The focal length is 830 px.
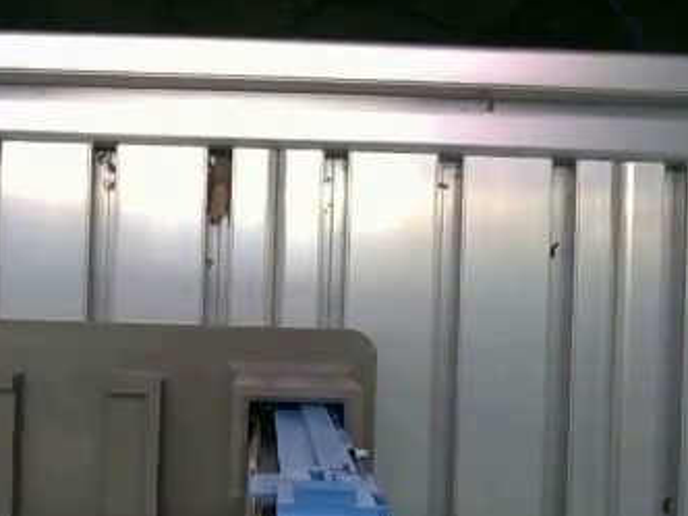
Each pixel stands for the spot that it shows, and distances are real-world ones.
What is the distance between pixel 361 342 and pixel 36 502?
0.396ft

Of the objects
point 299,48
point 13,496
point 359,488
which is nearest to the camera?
point 359,488

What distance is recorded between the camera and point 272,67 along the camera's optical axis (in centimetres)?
28.3

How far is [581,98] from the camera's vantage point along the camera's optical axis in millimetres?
296

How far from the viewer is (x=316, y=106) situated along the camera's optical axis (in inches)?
11.31

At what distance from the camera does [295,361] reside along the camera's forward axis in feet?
0.90

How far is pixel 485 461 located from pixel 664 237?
0.330 ft

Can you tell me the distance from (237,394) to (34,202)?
0.10 meters

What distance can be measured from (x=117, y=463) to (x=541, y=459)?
145mm

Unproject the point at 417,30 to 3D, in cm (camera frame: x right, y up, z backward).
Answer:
(9.8, 30.7, -112.8)

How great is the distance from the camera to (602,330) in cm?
29.5

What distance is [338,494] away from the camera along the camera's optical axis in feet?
0.45

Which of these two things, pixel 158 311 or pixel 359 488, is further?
pixel 158 311

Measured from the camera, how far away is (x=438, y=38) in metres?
1.13

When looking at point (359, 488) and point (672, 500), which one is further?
point (672, 500)

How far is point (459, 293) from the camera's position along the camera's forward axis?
0.953 feet

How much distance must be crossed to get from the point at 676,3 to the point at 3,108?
1.10 meters

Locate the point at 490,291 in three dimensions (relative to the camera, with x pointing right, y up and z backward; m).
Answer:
(0.050, -0.012, -0.291)

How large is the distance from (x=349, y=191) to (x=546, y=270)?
74 mm

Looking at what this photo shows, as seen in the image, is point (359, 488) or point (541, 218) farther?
point (541, 218)

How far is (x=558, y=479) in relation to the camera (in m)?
0.29

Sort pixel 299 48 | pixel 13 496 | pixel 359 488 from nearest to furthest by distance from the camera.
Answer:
1. pixel 359 488
2. pixel 13 496
3. pixel 299 48

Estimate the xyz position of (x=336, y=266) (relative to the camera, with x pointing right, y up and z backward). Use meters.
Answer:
(-0.003, -0.003, -0.287)
